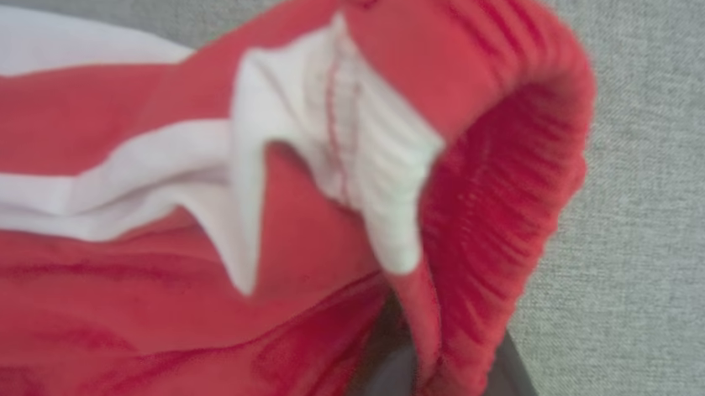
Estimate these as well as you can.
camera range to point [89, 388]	13 cm.
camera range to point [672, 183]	11 cm.
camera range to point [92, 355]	12 cm.
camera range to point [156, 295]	11 cm.
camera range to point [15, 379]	13 cm.
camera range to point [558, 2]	11 cm.
